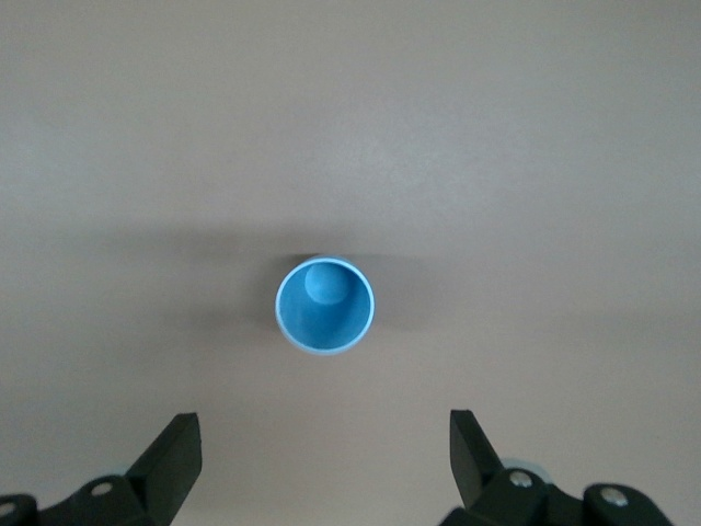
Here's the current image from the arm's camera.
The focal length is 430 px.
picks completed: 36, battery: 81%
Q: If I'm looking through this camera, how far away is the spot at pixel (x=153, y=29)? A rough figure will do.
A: Looks like 15 inches.
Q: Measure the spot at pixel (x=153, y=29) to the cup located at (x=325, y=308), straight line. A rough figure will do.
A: It comes to 12 inches.
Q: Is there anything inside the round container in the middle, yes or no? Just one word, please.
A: No
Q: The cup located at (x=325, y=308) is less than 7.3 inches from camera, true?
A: No
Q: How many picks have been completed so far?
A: 36 picks
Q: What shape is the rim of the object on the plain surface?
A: Its rim is round, like a circle.
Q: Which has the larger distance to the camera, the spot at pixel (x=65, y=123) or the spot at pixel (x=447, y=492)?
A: The spot at pixel (x=447, y=492) is the farther one.
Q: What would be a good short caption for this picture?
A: Blue cup below a robot gripper
